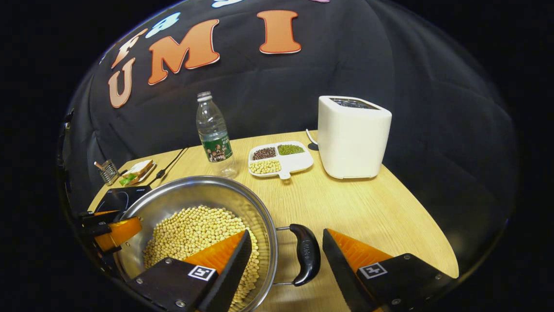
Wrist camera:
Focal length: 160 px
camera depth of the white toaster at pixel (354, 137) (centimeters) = 25.2
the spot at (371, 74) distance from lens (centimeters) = 53.5
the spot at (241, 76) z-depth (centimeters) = 56.0
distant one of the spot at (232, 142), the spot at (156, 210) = spot at (232, 142)
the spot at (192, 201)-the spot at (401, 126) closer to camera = spot at (192, 201)
